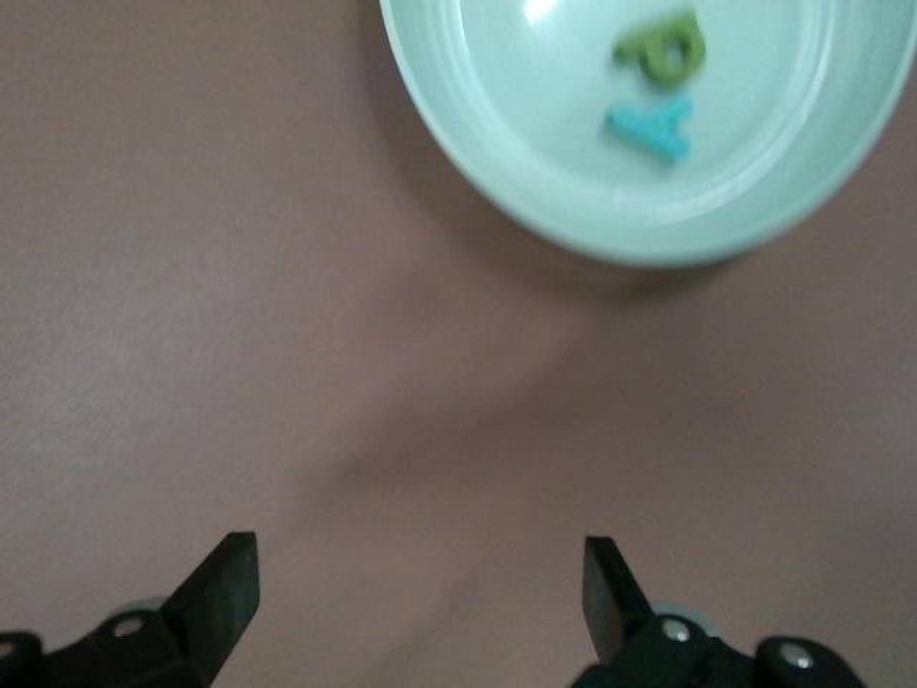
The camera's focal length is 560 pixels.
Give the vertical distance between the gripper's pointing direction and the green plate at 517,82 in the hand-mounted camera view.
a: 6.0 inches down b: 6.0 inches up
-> b
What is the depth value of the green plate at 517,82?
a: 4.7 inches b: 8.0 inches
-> b
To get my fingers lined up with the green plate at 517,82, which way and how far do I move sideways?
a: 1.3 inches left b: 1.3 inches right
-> b
